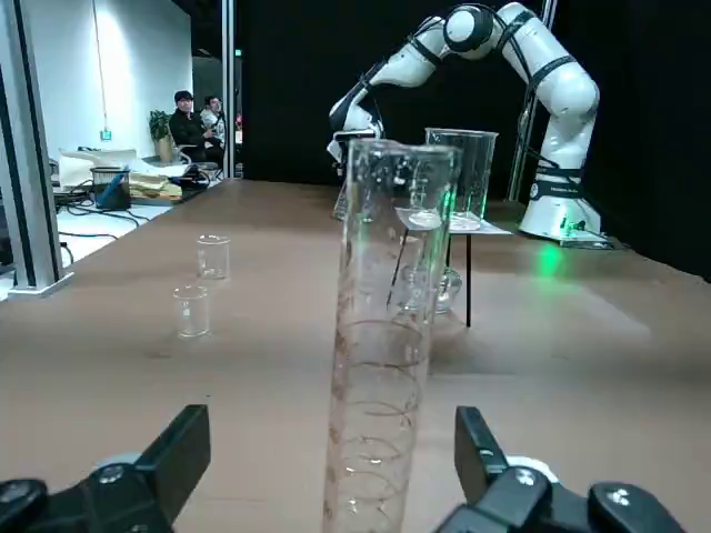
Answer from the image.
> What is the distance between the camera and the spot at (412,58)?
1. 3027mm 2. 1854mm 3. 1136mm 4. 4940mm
3. 1136mm
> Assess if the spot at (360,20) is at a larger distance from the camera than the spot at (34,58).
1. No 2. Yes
2. Yes
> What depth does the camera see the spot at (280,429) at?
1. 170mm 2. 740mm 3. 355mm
3. 355mm
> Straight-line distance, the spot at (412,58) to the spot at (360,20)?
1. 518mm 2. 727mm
1. 518mm
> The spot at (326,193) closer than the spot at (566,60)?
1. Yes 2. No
2. No
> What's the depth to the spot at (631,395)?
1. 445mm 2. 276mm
1. 445mm
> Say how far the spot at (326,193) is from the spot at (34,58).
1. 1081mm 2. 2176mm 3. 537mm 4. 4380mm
1. 1081mm
